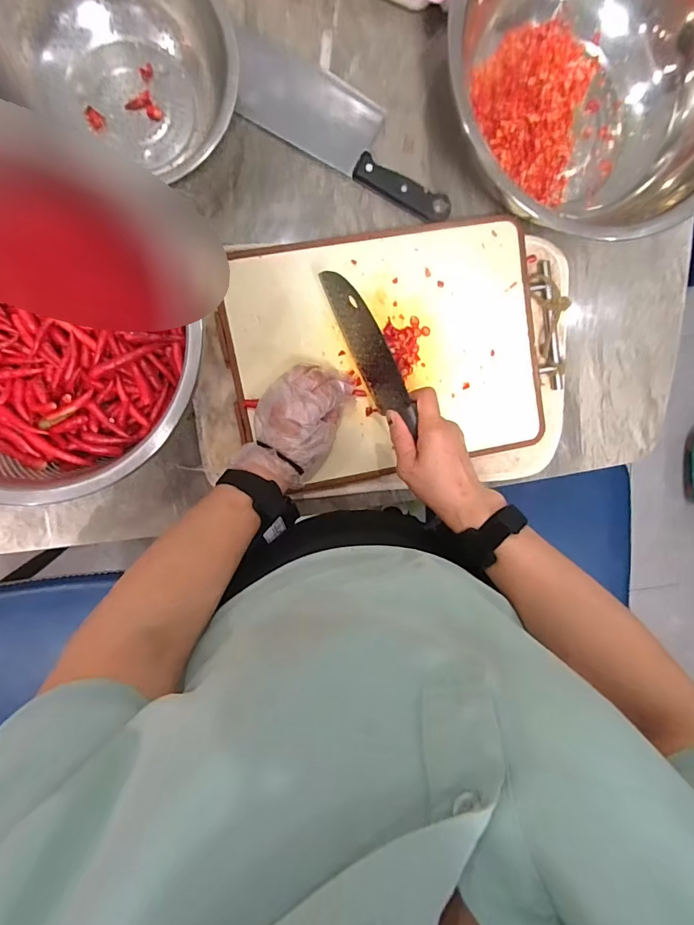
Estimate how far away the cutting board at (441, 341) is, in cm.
49.4
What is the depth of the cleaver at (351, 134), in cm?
47.0
